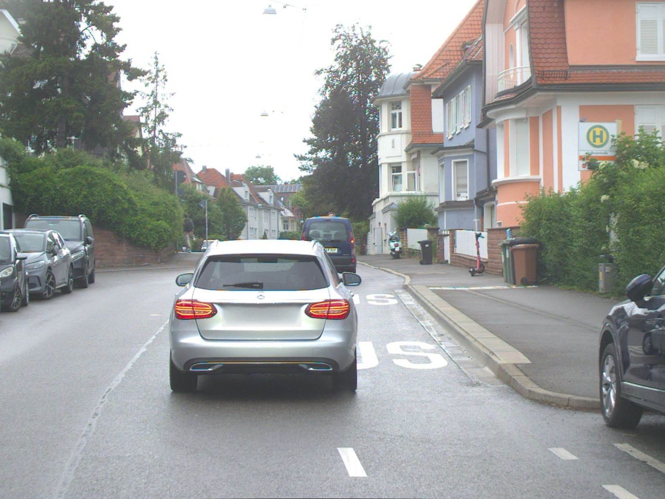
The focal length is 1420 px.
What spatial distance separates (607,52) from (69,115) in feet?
82.1

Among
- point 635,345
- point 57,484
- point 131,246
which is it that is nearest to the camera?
point 57,484

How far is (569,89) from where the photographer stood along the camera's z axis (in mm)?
41737

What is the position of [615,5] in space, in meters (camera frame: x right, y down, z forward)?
(8.41, -7.18, 42.36)

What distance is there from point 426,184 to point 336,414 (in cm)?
6294

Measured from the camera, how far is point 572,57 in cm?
4243

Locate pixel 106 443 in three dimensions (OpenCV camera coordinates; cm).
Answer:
(-159, 136, 1004)

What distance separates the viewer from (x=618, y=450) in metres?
10.2

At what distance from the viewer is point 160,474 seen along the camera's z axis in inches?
350

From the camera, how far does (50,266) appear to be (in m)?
31.2

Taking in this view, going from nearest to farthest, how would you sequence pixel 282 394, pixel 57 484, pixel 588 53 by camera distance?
pixel 57 484, pixel 282 394, pixel 588 53

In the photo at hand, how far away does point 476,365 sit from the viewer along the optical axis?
16.5 meters

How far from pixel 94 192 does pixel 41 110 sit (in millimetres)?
8370

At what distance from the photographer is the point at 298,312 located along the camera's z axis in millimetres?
12364

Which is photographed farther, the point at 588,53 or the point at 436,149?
the point at 436,149

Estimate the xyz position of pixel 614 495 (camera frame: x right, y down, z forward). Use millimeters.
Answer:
(1640, 1424, 8326)

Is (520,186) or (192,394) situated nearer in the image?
(192,394)

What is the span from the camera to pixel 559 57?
42.4 metres

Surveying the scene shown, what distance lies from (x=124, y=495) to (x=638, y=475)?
10.8 ft

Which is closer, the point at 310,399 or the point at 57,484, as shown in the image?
the point at 57,484

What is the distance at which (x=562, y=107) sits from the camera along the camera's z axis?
4329cm

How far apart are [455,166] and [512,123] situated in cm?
1325

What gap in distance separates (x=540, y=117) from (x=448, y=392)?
32449 mm
